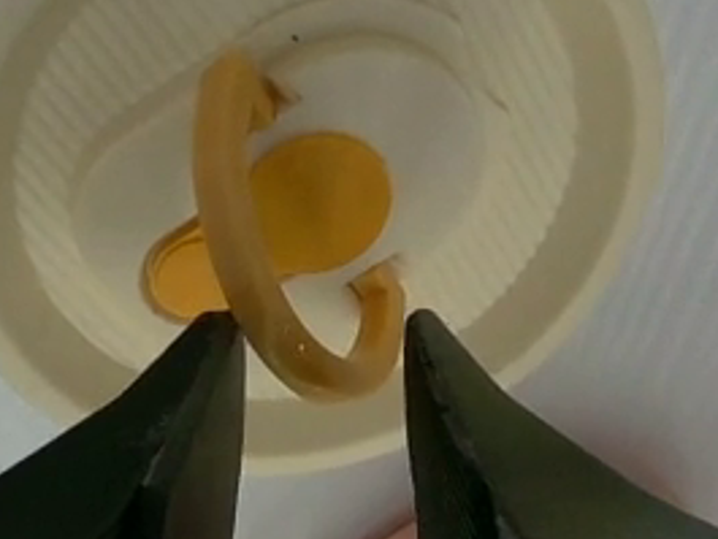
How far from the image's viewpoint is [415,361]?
0.12 metres

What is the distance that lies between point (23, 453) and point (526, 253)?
101mm

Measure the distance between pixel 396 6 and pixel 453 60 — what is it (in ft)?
0.04

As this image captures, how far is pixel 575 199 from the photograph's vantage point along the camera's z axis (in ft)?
0.60

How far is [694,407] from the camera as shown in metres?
0.24

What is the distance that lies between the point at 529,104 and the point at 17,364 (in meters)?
0.09

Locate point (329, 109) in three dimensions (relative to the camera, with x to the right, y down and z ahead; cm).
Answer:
(-0.5, -2.4, 15.6)

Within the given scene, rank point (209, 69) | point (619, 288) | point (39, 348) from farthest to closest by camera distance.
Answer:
1. point (619, 288)
2. point (39, 348)
3. point (209, 69)

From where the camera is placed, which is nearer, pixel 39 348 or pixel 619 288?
pixel 39 348

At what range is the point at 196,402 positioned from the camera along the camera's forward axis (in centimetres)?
10.6

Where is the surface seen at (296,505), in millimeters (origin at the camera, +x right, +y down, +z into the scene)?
(-13, 49, 227)

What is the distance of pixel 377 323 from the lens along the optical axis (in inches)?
6.77

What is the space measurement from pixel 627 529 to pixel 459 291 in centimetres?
11.2

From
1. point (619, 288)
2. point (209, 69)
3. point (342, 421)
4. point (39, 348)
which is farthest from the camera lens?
point (619, 288)

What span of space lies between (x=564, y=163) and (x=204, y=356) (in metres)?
0.08

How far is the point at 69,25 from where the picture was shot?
0.467ft

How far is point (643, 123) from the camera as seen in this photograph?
0.593 feet

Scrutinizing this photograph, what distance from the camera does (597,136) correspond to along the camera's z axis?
0.18 metres

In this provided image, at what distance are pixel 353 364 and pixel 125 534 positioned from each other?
8.1 centimetres

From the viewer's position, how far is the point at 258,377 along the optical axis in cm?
18.3

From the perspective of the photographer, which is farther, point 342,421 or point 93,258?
point 342,421

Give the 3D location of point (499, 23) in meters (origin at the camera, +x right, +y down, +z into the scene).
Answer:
(0.021, -0.037, 0.159)
